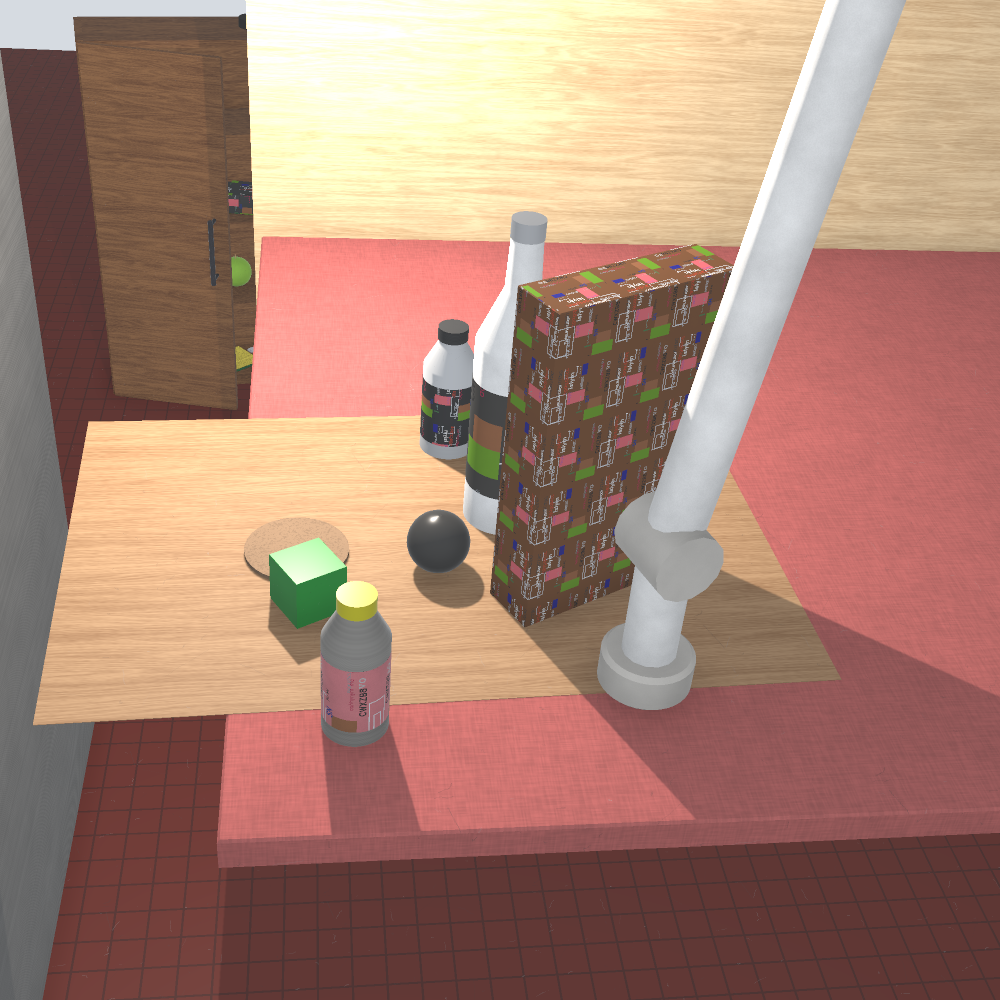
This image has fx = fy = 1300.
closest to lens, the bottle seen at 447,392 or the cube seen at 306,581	The cube.
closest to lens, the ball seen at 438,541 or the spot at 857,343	The ball seen at 438,541.
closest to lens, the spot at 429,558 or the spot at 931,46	The spot at 429,558.
